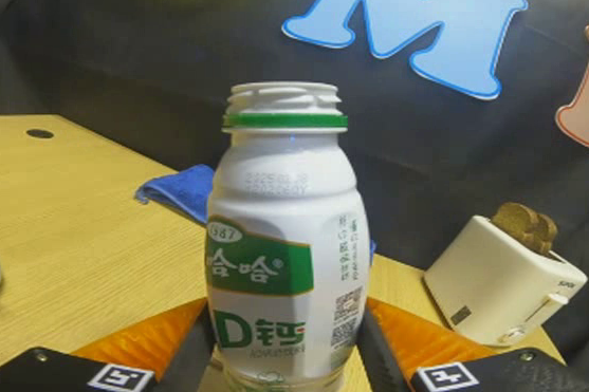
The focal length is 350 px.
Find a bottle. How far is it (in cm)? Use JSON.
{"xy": [287, 228], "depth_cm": 10.1}
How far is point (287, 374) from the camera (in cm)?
11.7
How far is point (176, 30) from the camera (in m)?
0.603
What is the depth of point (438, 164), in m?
0.510
